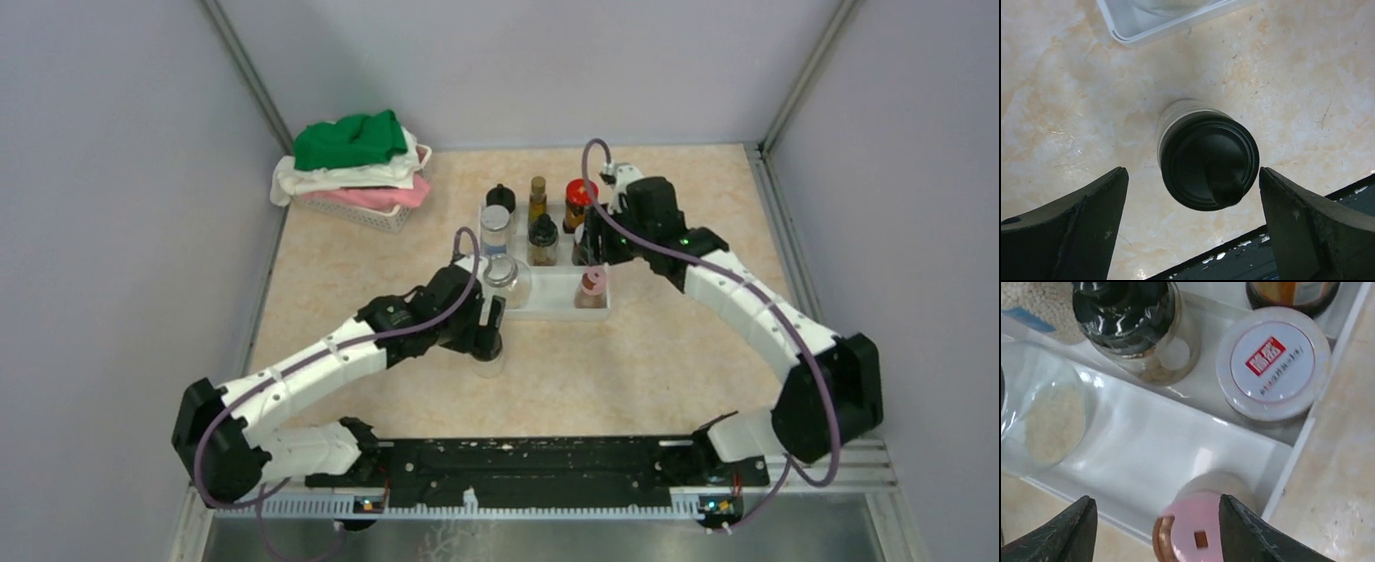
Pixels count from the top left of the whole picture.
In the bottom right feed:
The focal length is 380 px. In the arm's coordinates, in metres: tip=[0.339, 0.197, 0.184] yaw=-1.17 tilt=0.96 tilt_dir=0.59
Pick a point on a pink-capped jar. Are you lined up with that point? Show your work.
Pink-capped jar: at (1194, 544)
Going straight down, the gripper lands at: (1185, 495)
Offset right in the picture ≈ 0.005 m
Offset up in the picture ≈ -0.026 m
Picture right, in the arm's axes = (cos(yaw), sin(yaw)) = (cos(-1.17), sin(-1.17)) = (0.390, -0.921)
Picture up, in the arm's axes = (-sin(yaw), cos(yaw)) = (0.921, 0.390)
Move = offset right × picture right + offset up × picture up = 0.005 × (0.390, -0.921) + (-0.026) × (0.921, 0.390) = (-0.022, -0.015) m
Target = tip + move = (0.339, 0.197) + (-0.022, -0.015) = (0.317, 0.182) m
Length of the move = √((-0.022)² + (-0.015)²) = 0.027 m
Lined up (within 0.02 m)? 0.027 ≥ 0.02, so no
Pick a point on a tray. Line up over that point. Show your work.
Tray: at (1146, 449)
Going straight down, the gripper lands at: (1185, 495)
Offset right in the picture ≈ -0.055 m
Offset up in the picture ≈ 0.033 m
Picture right, in the arm's axes = (cos(yaw), sin(yaw)) = (cos(-1.17), sin(-1.17)) = (0.390, -0.921)
Picture up, in the arm's axes = (-sin(yaw), cos(yaw)) = (0.921, 0.390)
Move = offset right × picture right + offset up × picture up = -0.055 × (0.390, -0.921) + 0.033 × (0.921, 0.390) = (0.009, 0.064) m
Target = tip + move = (0.339, 0.197) + (0.009, 0.064) = (0.348, 0.261) m
Length of the move = √(0.009² + 0.064²) = 0.065 m
Lined up before moving (within 0.02 m)? 0.065 ≥ 0.02, so no
